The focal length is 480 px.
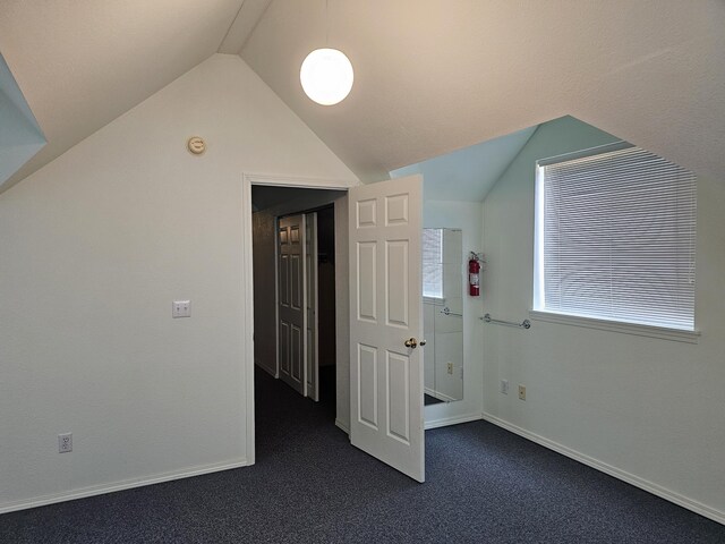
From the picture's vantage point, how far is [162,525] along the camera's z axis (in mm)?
2664

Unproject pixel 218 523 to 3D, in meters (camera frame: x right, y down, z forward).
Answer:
(-0.80, 1.40, 2.69)

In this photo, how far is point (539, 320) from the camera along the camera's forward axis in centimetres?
372

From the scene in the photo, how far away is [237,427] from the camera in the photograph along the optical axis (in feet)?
11.1

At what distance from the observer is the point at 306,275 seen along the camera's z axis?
5008 mm

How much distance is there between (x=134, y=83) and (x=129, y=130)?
0.49m

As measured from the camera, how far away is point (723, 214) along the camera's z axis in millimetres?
2615

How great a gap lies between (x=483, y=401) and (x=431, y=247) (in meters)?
1.46

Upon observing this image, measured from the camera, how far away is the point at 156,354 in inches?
124

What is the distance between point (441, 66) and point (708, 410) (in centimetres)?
237

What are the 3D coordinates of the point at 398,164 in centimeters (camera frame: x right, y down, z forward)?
(26, -77, 347)

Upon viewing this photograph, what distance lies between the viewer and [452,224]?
4.09 m

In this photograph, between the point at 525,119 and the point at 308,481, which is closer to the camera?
the point at 525,119

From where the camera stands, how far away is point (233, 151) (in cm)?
333

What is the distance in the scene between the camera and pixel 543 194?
3744mm

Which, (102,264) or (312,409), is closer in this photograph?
(102,264)

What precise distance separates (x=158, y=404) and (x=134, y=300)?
27.3 inches

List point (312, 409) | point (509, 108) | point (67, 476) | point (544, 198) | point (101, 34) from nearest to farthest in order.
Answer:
1. point (101, 34)
2. point (509, 108)
3. point (67, 476)
4. point (544, 198)
5. point (312, 409)

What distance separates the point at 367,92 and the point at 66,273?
6.94 feet

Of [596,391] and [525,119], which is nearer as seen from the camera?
[525,119]

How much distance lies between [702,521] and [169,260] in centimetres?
348

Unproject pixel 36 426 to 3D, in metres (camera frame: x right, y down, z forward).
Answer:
(-1.94, 0.92, 2.88)

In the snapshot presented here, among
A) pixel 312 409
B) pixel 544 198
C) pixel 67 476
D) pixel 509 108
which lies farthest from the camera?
pixel 312 409
